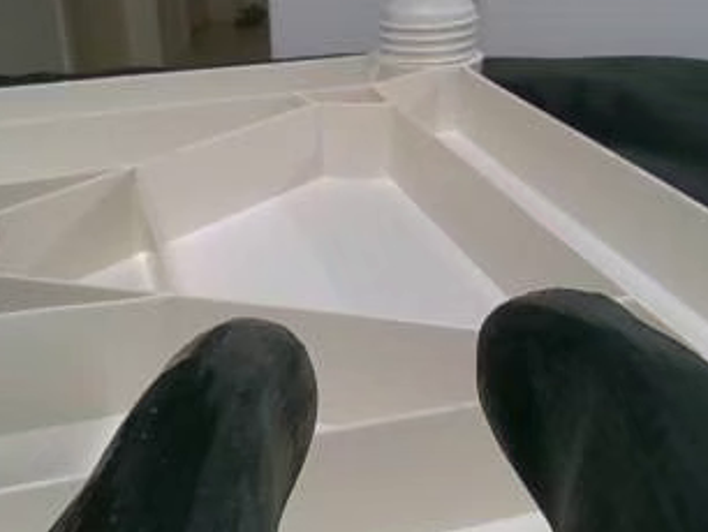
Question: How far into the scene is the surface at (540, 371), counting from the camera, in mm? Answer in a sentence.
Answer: In camera coordinates, the surface at (540, 371) has a depth of 89 mm.

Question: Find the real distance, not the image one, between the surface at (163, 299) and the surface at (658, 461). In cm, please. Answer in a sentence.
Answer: As the crow flies, the surface at (163, 299) to the surface at (658, 461) is 16.1 cm.

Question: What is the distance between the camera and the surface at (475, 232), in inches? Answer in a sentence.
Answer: The z-distance from the camera to the surface at (475, 232) is 12.5 in.

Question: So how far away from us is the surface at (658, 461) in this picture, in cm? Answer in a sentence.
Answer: The distance from the camera to the surface at (658, 461) is 6.7 cm.

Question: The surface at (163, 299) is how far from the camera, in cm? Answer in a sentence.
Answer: The depth of the surface at (163, 299) is 21.4 cm.

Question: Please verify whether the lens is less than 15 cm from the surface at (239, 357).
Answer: Yes.

